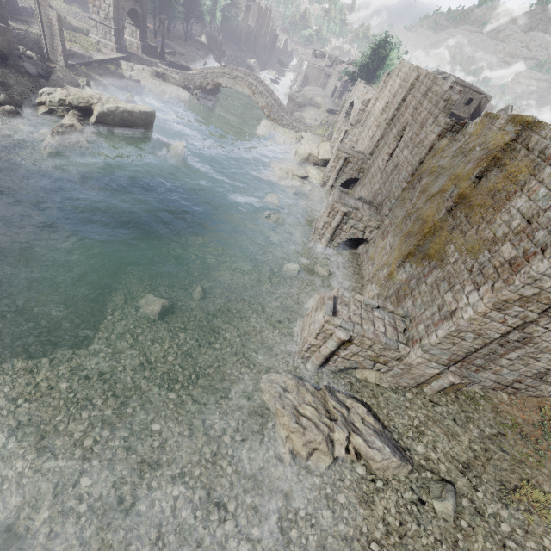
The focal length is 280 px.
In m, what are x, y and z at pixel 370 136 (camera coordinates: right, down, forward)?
(9.25, -13.52, 26.80)

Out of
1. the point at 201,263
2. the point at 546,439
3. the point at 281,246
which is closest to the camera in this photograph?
the point at 546,439

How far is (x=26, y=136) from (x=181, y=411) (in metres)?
19.3

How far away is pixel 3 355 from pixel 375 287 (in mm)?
15211

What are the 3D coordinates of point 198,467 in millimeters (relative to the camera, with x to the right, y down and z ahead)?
(-2268, 5639, 8109)

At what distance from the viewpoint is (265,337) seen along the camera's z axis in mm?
12281

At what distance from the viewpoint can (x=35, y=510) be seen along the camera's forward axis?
6684 millimetres

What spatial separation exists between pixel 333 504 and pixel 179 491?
4.40 meters

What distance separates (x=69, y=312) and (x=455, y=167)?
16.8 metres

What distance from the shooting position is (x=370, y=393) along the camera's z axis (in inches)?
424

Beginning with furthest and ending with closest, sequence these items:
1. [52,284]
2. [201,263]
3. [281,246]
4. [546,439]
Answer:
[281,246]
[201,263]
[52,284]
[546,439]

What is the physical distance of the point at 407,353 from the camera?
9.88 m

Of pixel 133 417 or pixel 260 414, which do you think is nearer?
pixel 133 417

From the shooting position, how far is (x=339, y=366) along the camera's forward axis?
11.0 meters

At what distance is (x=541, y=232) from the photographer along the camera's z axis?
6984mm

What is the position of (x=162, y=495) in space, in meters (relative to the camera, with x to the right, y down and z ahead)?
(-3.05, 5.94, 7.43)

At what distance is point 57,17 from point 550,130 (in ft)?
110

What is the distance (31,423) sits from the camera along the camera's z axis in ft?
25.9

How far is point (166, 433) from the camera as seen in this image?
859cm

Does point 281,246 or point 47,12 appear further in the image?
point 47,12

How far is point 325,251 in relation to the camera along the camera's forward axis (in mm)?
18453

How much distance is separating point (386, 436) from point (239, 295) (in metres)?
8.55

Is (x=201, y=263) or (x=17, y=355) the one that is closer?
(x=17, y=355)
